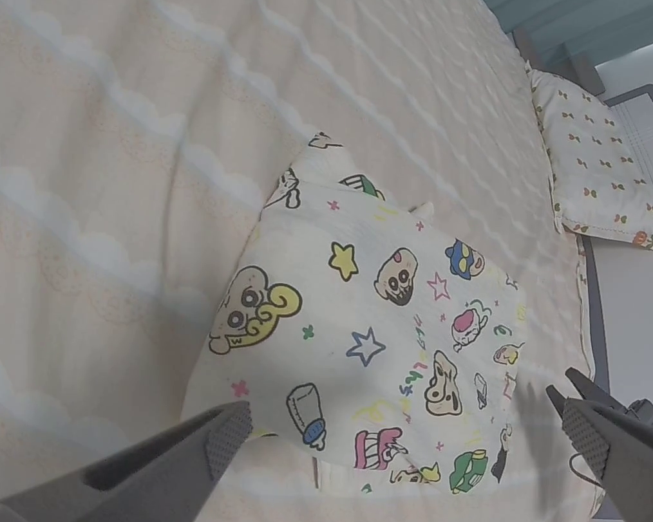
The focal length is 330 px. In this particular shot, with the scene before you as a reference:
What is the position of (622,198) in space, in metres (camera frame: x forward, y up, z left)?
(0.669, 0.166, -0.791)

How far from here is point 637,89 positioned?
86.8 centimetres

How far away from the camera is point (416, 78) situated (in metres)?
0.376

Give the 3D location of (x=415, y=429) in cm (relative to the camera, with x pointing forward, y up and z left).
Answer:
(20.1, -11.2, -5.4)

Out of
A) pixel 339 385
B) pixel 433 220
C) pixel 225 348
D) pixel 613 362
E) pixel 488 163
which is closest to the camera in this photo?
pixel 225 348

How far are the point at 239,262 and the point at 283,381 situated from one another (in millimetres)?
65

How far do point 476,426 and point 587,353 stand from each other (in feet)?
2.151

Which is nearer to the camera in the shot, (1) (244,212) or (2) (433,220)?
(1) (244,212)

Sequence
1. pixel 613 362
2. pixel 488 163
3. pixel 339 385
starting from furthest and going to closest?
1. pixel 613 362
2. pixel 488 163
3. pixel 339 385

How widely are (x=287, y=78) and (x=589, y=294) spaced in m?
1.015

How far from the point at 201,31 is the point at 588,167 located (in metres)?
0.963

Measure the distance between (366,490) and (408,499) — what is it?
0.197 ft

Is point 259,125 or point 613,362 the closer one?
point 259,125

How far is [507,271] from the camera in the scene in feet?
1.364

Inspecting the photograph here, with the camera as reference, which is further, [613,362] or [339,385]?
[613,362]

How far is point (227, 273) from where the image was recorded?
19.0cm

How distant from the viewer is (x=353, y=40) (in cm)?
31.0

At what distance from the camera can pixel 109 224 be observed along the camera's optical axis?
155 millimetres

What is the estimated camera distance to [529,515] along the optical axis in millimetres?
333

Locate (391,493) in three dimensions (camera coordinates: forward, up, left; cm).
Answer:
(22.0, -17.5, -4.0)

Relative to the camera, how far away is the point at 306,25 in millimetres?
269

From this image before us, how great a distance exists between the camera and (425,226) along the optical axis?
0.819 feet

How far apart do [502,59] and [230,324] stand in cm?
98.7
